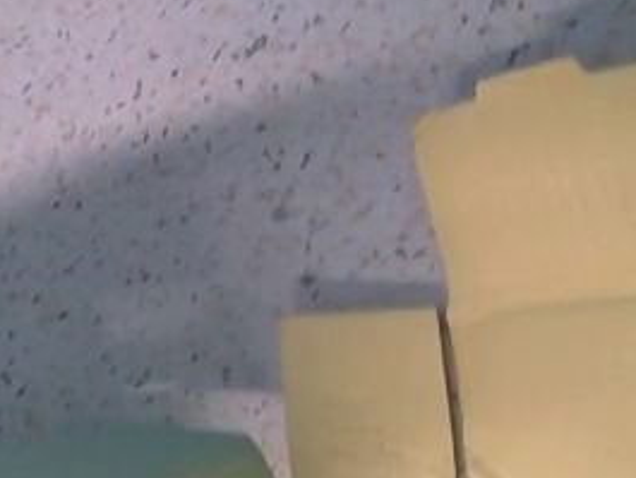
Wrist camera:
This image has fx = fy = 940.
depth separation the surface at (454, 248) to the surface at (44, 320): 5.7 centimeters
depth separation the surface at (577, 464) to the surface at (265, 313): 3.8 centimeters
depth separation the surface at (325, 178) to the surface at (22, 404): 3.7 centimeters
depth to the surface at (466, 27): 21.2 centimeters
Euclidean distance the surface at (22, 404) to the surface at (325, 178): 11.2 centimeters
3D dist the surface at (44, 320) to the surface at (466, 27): 13.9 centimeters
